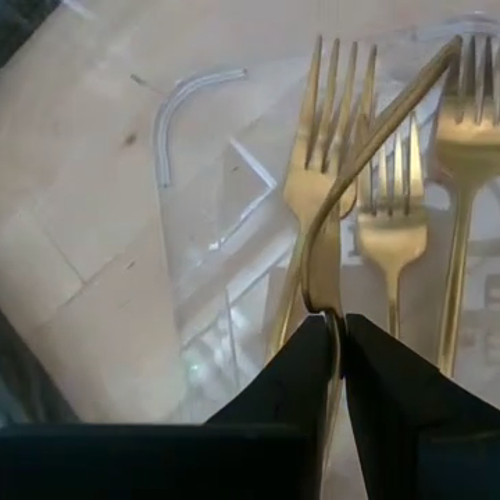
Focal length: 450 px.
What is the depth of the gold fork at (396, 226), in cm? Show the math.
True size: about 2.2 cm
Edges: (359, 226), (427, 226)
Size in pixels = 427 - 359 = 68 px
Depth = focal length * true size / size in pixels = 450 * 2.2 / 68 = 14.6 cm
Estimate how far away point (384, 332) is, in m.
0.093
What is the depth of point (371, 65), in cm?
15.7
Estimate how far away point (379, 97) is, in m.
0.158
